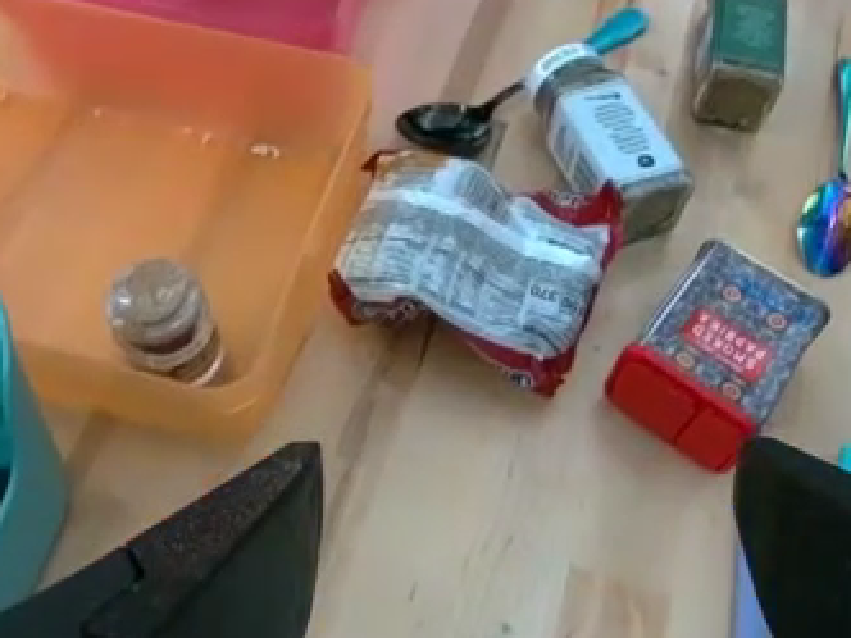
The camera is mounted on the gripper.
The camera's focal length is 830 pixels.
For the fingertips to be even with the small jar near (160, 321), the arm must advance 22 cm.
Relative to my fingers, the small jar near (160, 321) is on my left.
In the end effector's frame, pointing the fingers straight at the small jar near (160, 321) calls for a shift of 13 cm to the left and 6 cm down.
